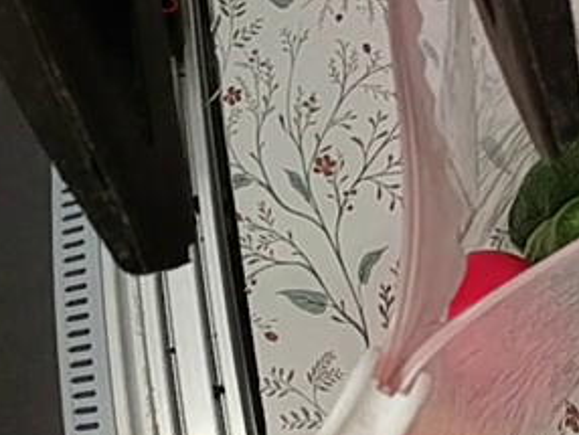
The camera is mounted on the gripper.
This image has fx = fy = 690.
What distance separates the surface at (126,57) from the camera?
Approx. 9.8cm.
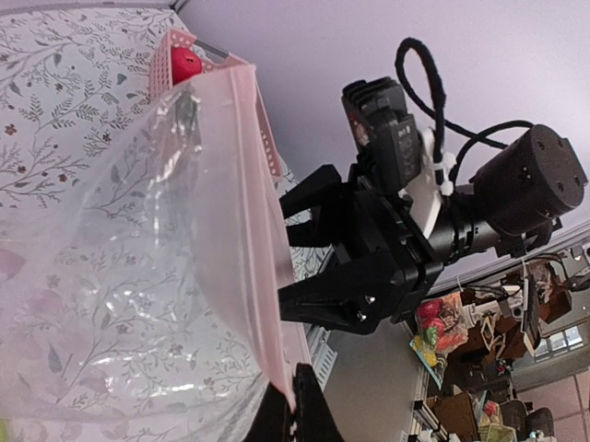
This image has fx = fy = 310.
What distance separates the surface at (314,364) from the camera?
Approx. 51.1cm.
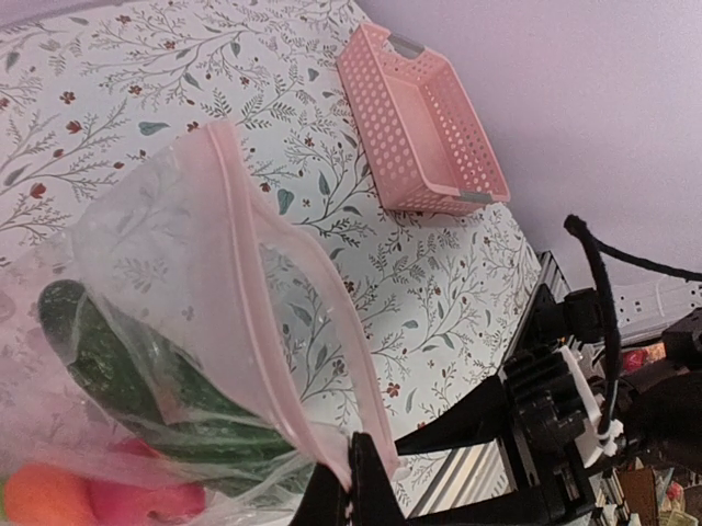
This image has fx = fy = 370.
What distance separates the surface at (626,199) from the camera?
Approx. 59.1cm.
